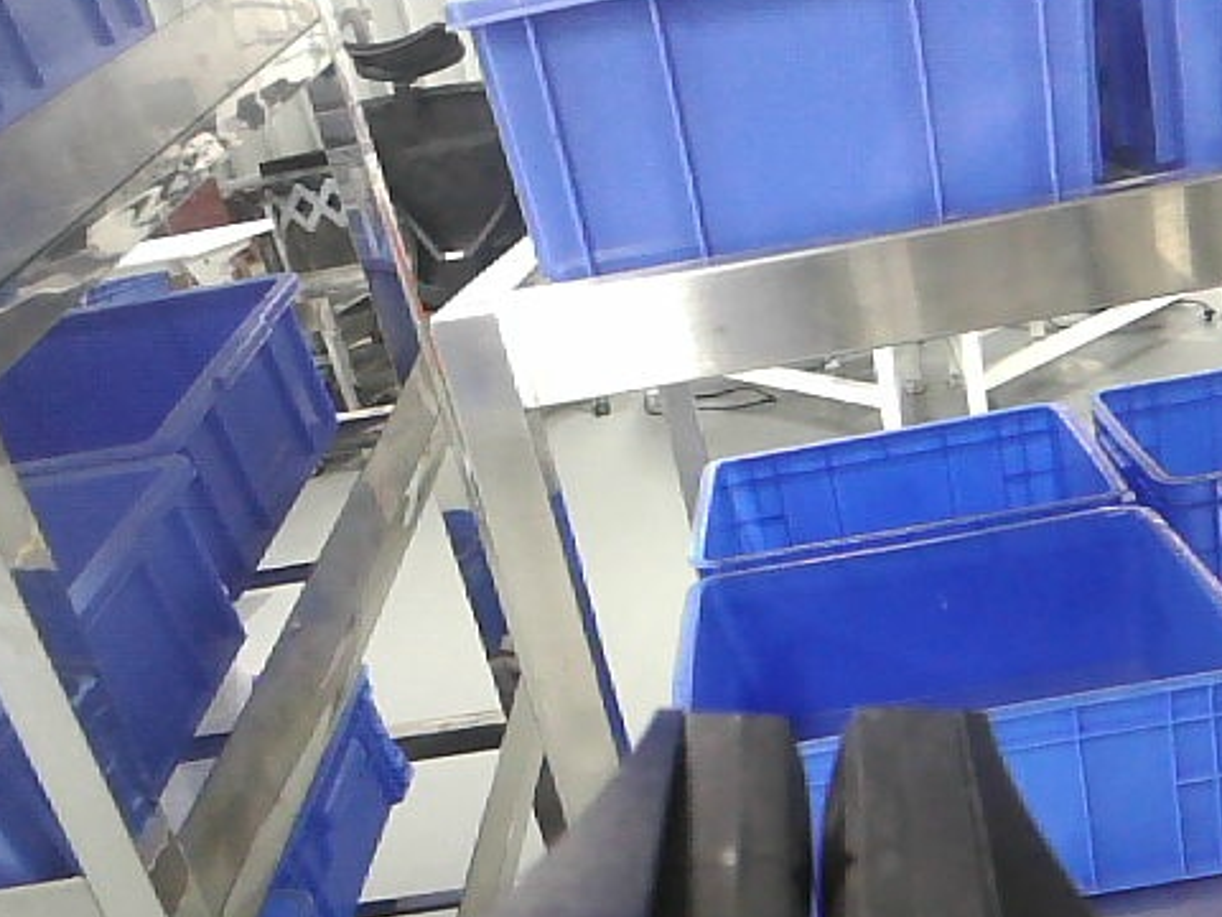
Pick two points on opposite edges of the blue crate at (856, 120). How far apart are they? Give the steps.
Actual size ≈ 32.5 cm
Opposite edges: (497, 120), (1095, 120)
Apparent size = 1095 − 497 = 598 px
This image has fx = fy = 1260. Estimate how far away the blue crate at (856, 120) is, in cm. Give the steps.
Depth = focal length × actual size ÷ apparent size = 1260 × 32.5 ÷ 598 = 68.5 cm
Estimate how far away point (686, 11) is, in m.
0.663
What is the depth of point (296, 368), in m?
1.240
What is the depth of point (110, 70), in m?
0.881
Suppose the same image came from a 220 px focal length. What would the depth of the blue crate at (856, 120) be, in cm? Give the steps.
Depth = focal length × actual size ÷ apparent size = 220 × 32.5 ÷ 598 = 12.0 cm
